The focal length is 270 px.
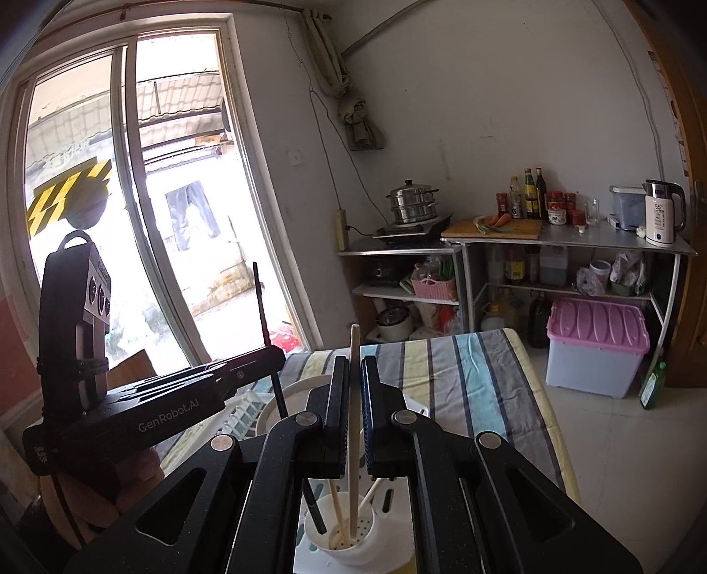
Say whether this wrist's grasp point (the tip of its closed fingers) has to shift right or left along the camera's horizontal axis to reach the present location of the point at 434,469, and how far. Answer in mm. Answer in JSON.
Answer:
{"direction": "right", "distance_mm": 20}

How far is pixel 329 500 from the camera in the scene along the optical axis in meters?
0.21

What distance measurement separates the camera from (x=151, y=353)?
102.4cm

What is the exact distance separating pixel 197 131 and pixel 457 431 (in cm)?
343.1

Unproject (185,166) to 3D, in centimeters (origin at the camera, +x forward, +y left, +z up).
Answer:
(243.1, 189.9, 148.4)

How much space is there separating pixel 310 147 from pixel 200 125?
209.8 centimetres

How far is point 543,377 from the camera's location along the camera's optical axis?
1.08 m

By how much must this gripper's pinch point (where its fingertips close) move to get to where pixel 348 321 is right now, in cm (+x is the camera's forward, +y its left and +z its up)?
(159.0, 2.0, -12.1)

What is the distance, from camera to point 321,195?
4.754 feet

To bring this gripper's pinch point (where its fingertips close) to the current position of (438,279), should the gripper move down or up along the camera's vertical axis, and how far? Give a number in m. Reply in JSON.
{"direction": "up", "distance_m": 0.118}

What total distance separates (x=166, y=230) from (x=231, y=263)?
38.30 inches

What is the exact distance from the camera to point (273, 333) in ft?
7.72

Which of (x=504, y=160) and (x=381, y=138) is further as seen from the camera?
(x=381, y=138)

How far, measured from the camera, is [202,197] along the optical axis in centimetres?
255.6

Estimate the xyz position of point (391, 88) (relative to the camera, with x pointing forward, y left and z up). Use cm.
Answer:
(132.7, -24.9, 129.8)

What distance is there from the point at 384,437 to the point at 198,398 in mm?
83

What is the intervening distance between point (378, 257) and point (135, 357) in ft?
4.60

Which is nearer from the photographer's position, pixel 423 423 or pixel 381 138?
pixel 423 423

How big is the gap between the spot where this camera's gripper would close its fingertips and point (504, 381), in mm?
351

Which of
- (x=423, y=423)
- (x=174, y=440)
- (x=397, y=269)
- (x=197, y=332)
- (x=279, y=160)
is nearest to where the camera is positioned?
(x=423, y=423)

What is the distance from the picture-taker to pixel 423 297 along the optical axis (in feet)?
4.40

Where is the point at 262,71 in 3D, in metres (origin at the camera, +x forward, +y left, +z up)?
(1.050, 0.486, 1.232)

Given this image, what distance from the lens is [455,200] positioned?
4.721 feet

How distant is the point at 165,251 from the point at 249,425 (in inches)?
38.53

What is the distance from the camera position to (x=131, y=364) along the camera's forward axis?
86.9cm

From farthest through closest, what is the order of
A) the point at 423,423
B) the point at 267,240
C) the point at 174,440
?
the point at 267,240
the point at 174,440
the point at 423,423

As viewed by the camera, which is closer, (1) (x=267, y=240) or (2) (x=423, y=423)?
(2) (x=423, y=423)
